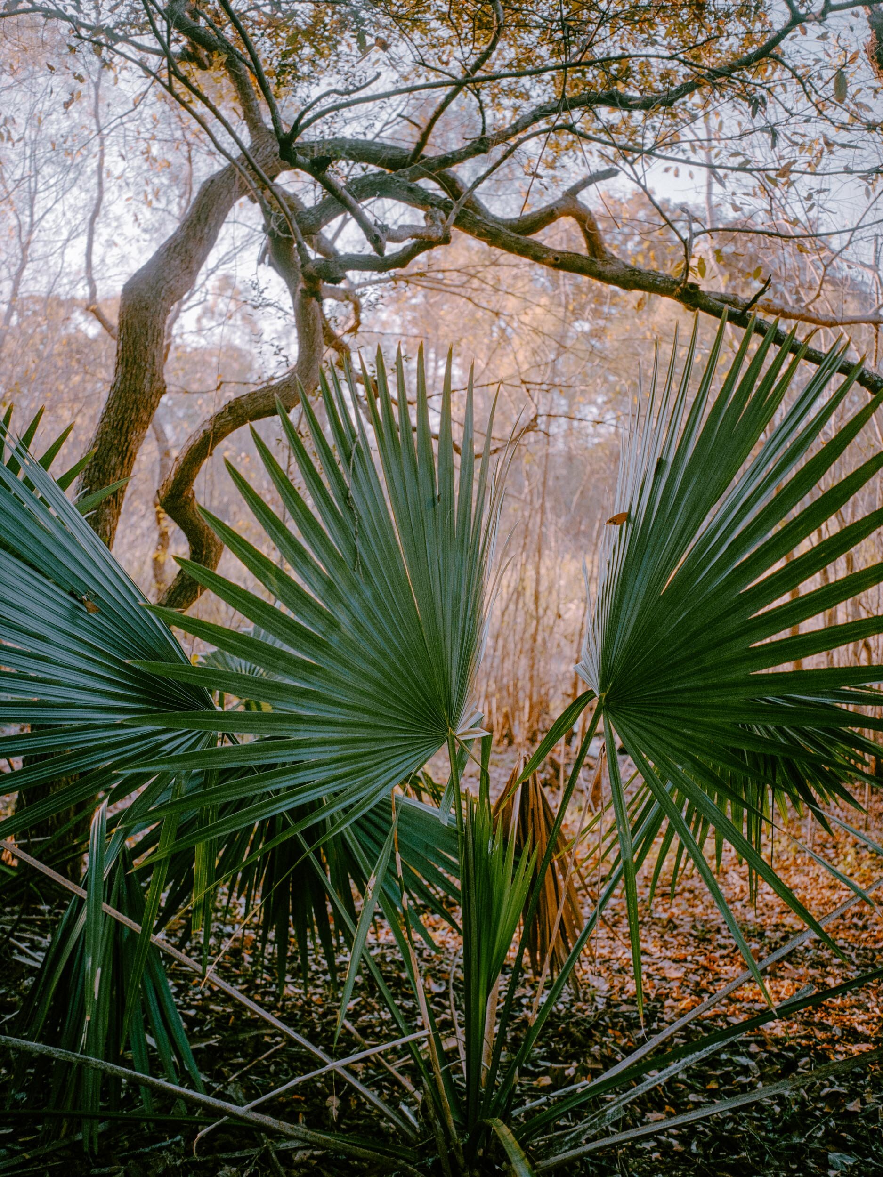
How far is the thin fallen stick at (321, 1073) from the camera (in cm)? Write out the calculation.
Endpoints: (198, 1135), (428, 1031)
Actual size ≈ 35.8 cm
Size in the image = √((428 − 198)² + (1135 − 1031)²) = 252 px
Focal length ≈ 710 px
Depth = focal length × actual size ÷ size in the image = 710 × 35.8 ÷ 252 = 100.9 cm
